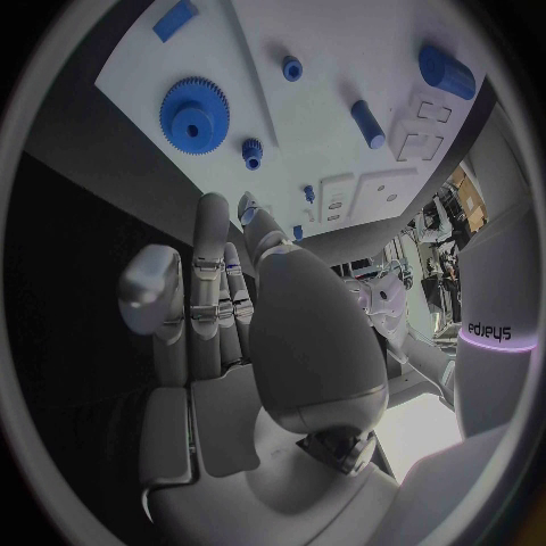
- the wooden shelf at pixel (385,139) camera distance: not in frame
- the spot at (365,133) camera range: 0.09 m
- the gear at pixel (193,114) depth: 0.08 m
- camera depth of the spot at (315,207): 0.26 m
